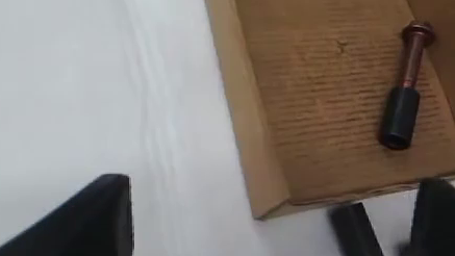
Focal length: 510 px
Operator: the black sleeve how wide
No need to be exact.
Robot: About 0.02 meters across.
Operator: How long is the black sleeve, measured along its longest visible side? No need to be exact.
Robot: 0.04 meters, roughly.
